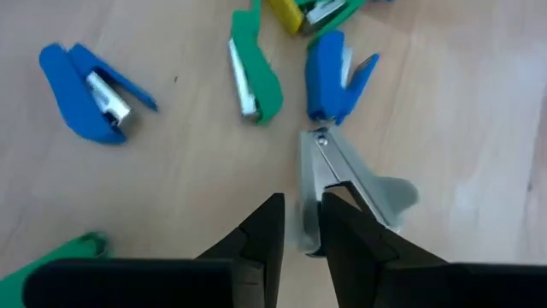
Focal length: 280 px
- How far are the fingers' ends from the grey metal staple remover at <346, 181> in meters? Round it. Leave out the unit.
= 0.02
